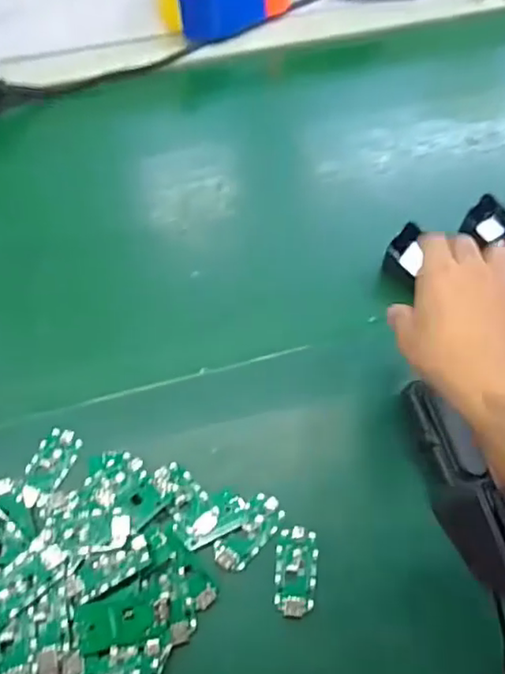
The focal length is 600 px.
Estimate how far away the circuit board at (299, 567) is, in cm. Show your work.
Edge pixels: (298, 525), (294, 620)
Real size ≈ 7.1 cm
Apparent size = sqrt((298 - 294)^2 + (620 - 525)^2) = 95 px
Depth = focal length * real size / apparent size = 600 * 7.1 / 95 = 44.8 cm
